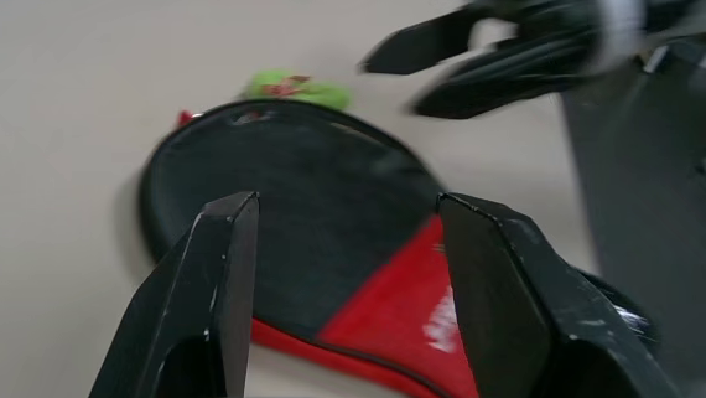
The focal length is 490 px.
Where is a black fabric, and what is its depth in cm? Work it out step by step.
Pixel: (347, 195)
Opposite edges: (165, 139), (386, 261)
Span in pixels = sqrt((386 - 165)^2 + (261 - 139)^2) = 252 px
Physical span: about 15.0 cm
Depth = focal length * physical span / span in pixels = 490 * 15.0 / 252 = 29.2 cm
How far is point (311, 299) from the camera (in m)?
0.23
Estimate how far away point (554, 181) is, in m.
0.35
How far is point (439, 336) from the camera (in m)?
0.22
